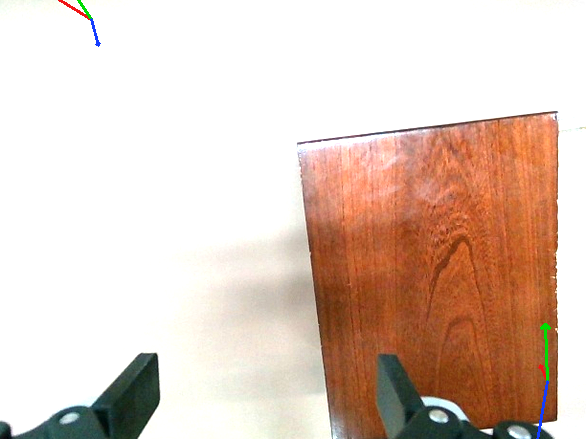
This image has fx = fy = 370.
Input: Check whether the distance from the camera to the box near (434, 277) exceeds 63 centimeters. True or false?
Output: False
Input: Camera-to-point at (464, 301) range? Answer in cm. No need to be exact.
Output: 39 centimeters
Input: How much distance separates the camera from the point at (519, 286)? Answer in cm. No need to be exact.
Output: 39 centimeters
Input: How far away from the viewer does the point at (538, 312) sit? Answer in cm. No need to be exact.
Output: 39 centimeters
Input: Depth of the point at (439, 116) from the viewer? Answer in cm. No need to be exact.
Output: 56 centimeters
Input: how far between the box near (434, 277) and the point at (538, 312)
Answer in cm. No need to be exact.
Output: 12 centimeters
